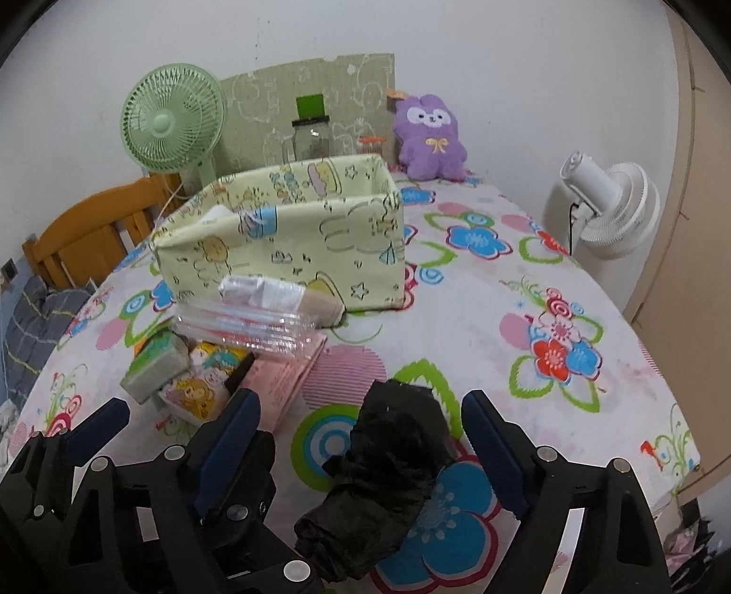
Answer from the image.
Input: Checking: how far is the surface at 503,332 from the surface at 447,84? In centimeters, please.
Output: 61.4 cm.
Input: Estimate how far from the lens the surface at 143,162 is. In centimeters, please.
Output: 38.8 cm.
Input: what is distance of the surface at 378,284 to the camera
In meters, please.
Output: 0.221 m.
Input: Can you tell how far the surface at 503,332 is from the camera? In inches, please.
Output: 8.3 in.
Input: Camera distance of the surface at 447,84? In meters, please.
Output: 0.525 m.
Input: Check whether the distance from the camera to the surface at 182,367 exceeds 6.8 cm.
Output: Yep.
